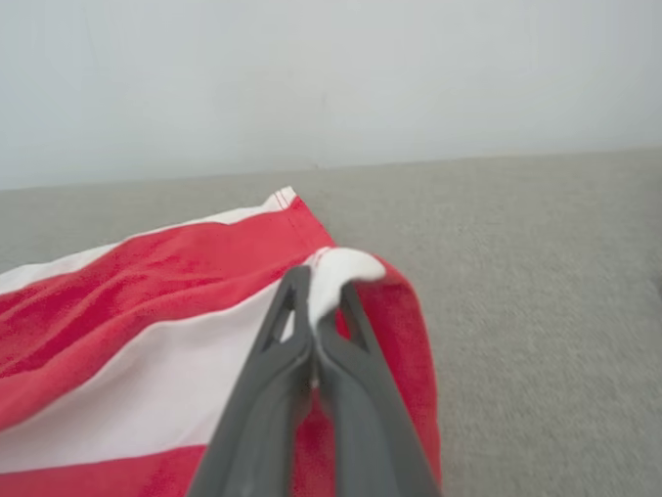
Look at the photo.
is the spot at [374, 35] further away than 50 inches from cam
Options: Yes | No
No
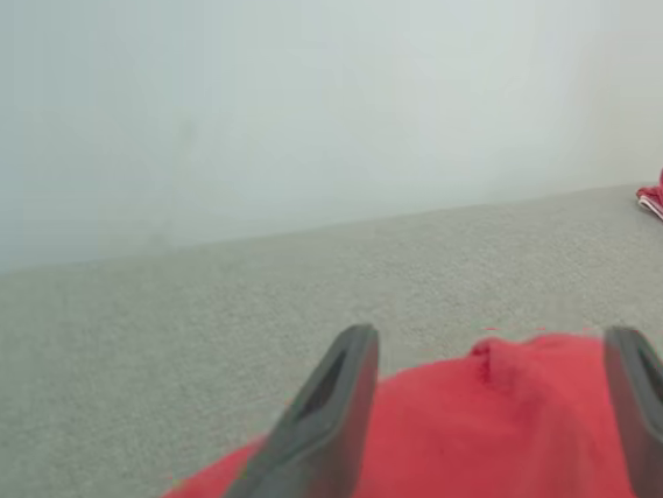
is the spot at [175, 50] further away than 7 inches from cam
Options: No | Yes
Yes
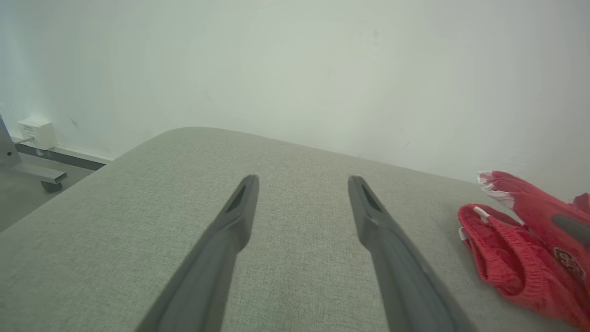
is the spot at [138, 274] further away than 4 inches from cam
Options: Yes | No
Yes
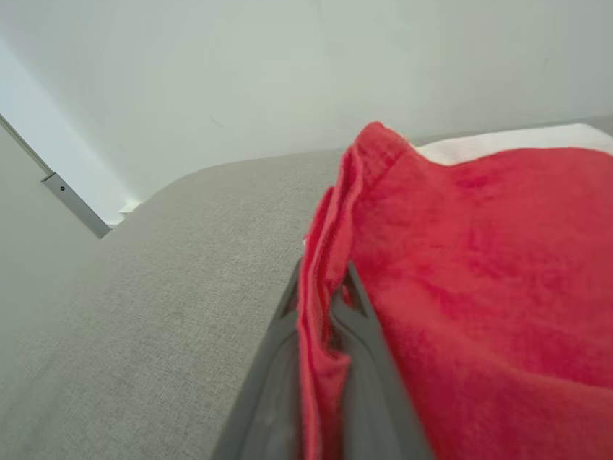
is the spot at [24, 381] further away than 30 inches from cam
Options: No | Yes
No
